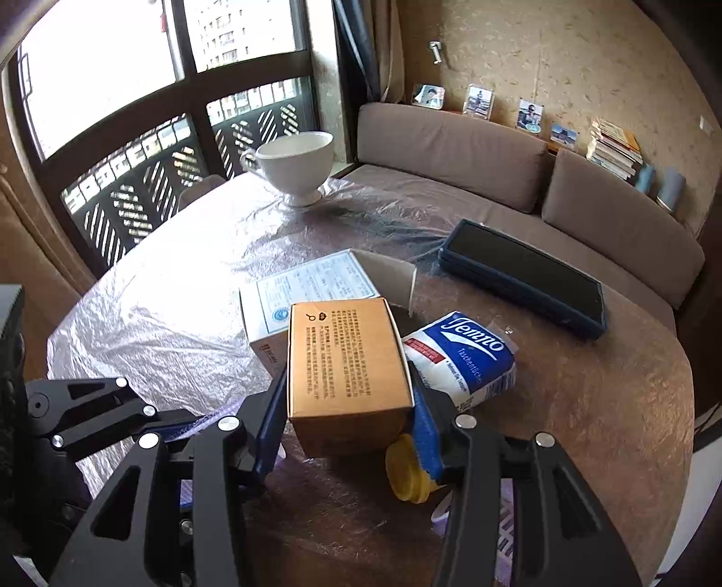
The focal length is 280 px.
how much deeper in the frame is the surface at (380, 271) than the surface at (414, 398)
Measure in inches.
3.0in

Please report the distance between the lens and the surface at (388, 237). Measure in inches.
9.9in

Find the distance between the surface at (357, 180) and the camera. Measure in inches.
48.4in

